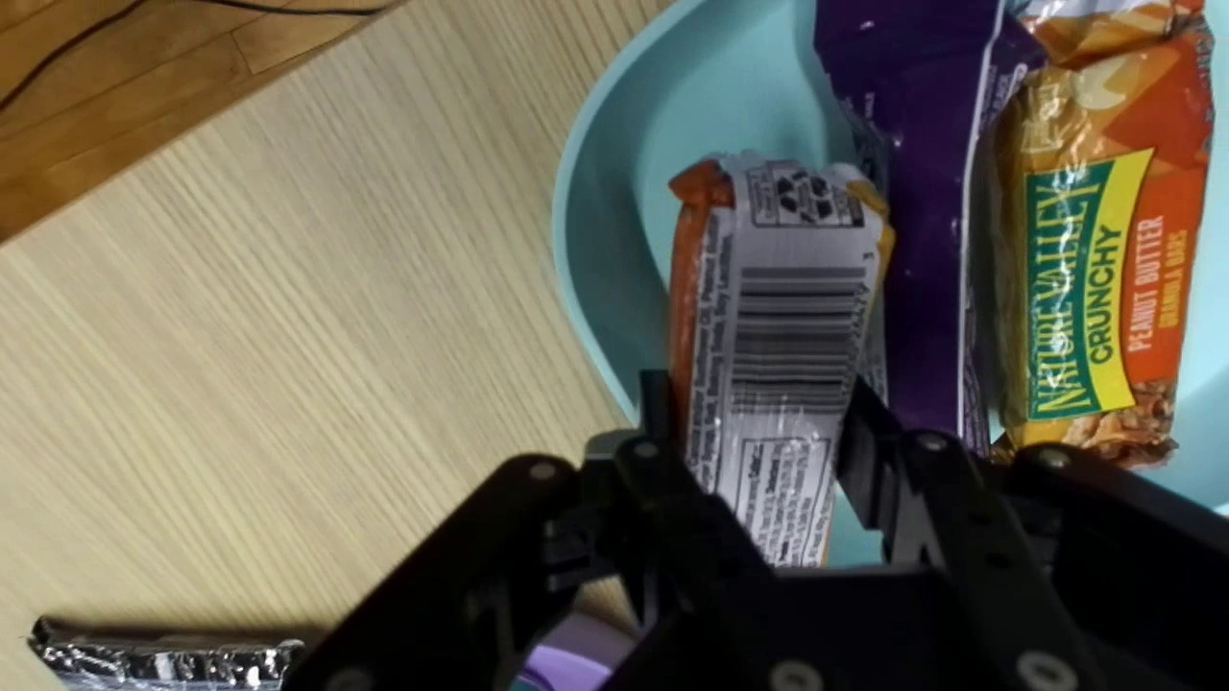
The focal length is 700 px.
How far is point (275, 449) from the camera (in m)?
0.265
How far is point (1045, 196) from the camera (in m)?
0.154
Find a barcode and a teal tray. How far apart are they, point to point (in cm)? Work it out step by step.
Barcode: pixel (800, 303), depth ≈ 13.5 cm
Teal tray: pixel (710, 87), depth ≈ 18.3 cm
Difference in the image plane ≈ 6.0 cm
Depth difference = 18.3 - 13.5 = 4.8 cm
Straight-line distance = √(difference in the image plane² + depth difference²) = √(6.0² + 4.8²) = 7.7 cm
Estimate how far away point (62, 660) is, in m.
0.320
